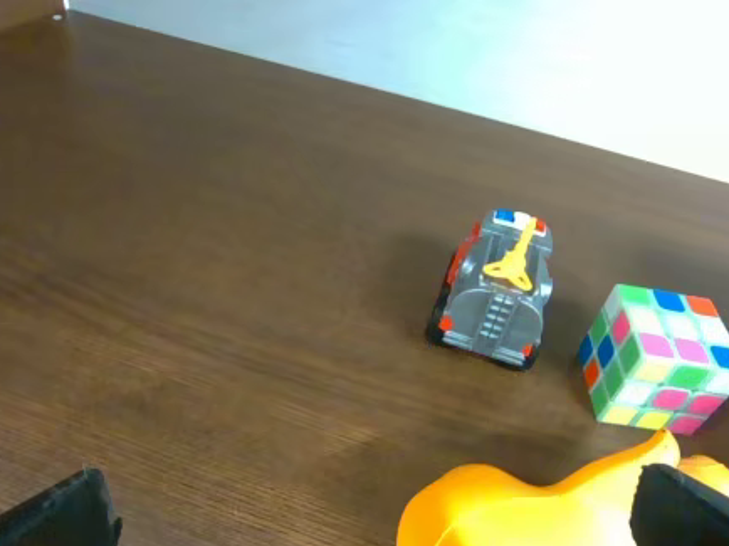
the colour cube horizontal side vs hand: Right.
fingers to the toy at 499,286 forward along the tool axis: 0.181 metres.
fingertip approach offset of the colour cube: 0.157 metres.
the toy at 499,286 left or right of hand: Right.
